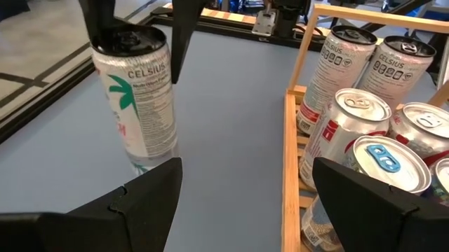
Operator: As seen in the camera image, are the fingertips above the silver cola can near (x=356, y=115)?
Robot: no
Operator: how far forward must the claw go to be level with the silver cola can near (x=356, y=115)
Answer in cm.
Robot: about 11.3 cm
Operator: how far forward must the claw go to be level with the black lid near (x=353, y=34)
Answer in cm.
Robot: about 21.2 cm
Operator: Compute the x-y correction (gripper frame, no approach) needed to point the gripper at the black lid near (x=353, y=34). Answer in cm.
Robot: 14.9 cm right / 6.9 cm up
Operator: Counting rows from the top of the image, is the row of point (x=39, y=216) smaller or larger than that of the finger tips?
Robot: larger
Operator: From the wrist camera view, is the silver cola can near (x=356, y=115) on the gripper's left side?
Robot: no
